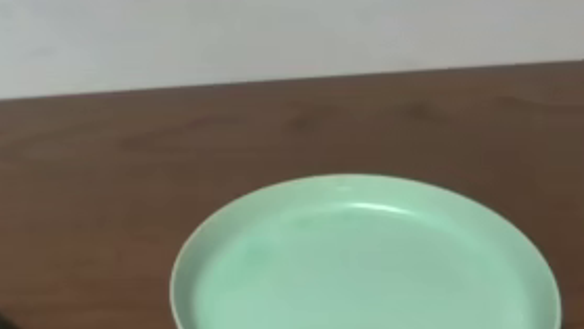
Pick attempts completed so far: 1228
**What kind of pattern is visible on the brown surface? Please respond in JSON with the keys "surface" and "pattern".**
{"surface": "brown surface", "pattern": "wood grain"}

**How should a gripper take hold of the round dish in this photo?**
It should grasp the dish gently by its raised rim and keep it level while lifting.

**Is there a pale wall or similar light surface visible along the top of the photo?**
Yes, a pale, light grey surface extends along the top of the photo.

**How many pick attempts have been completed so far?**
1228 pick attempts

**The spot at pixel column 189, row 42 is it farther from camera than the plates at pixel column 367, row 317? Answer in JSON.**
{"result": true}

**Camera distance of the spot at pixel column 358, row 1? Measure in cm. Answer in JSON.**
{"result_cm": 57.5}

